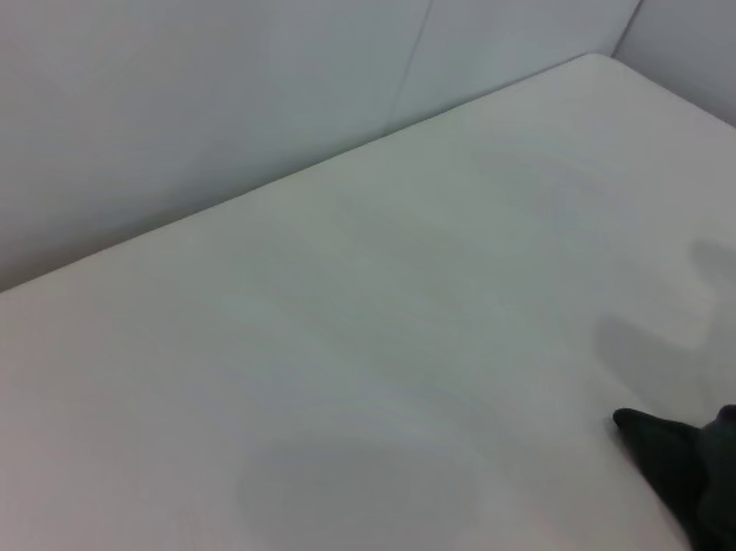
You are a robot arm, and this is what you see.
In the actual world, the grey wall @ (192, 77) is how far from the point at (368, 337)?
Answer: Estimated: 0.159 meters.
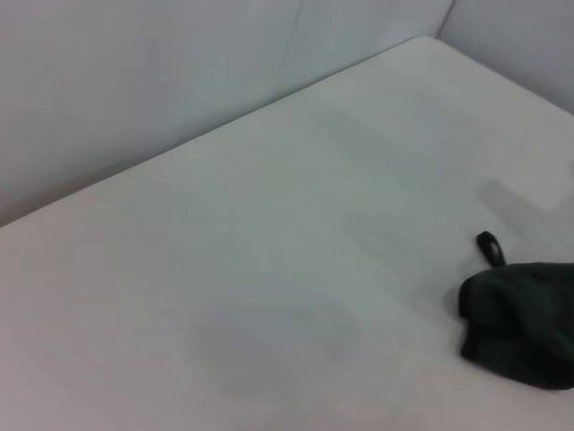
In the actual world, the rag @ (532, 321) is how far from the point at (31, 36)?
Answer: Estimated: 0.357 meters.
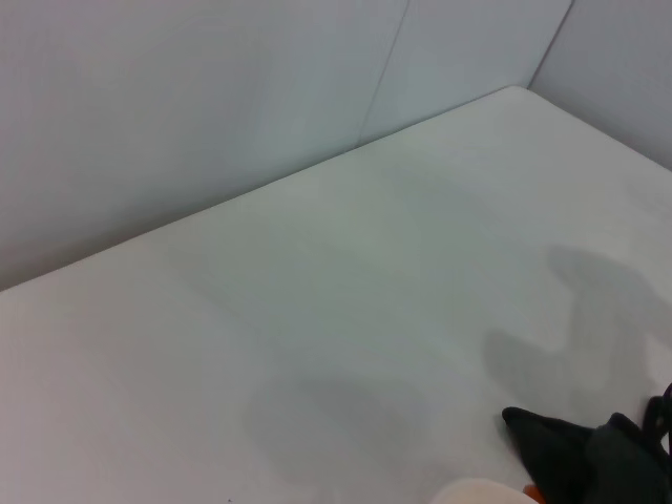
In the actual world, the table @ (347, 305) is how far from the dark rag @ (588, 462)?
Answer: Estimated: 0.174 meters.
